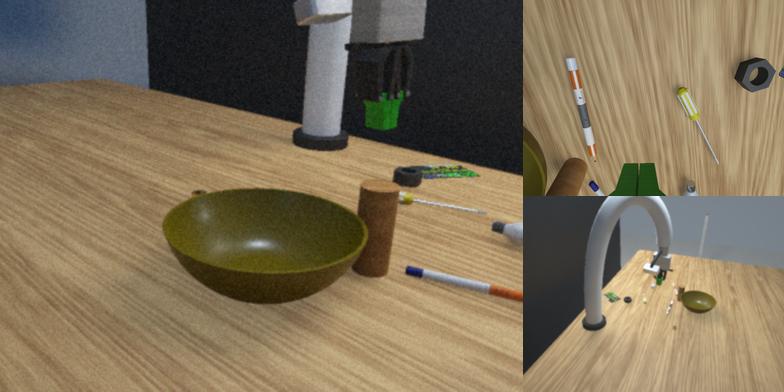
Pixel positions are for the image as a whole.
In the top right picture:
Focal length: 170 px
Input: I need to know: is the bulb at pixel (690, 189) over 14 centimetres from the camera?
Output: Yes.
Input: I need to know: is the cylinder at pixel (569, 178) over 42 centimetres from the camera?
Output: No.
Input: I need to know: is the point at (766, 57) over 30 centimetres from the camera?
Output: No.
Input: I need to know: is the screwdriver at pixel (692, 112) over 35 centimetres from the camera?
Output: No.
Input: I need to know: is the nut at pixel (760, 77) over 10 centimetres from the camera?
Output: Yes.
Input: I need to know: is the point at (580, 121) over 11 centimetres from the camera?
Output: Yes.
